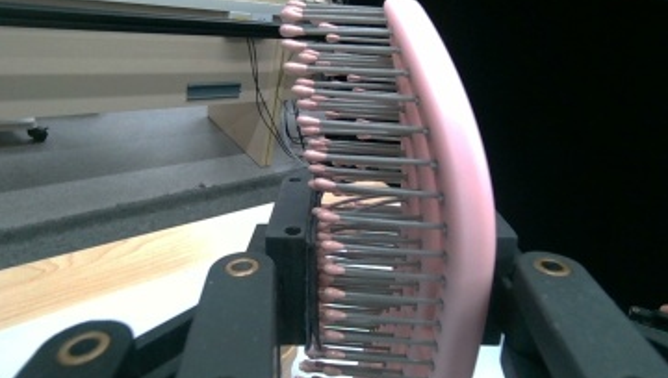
range the surface at (559, 67) to the surface at (555, 176) (m): 0.32
distance from camera to the surface at (535, 104) (m): 1.21
the surface at (570, 217) distance from lens (m): 1.20
the surface at (559, 67) camera distance (m): 1.13
deeper of the surface at (555, 176) and the surface at (145, 371): surface at (555, 176)
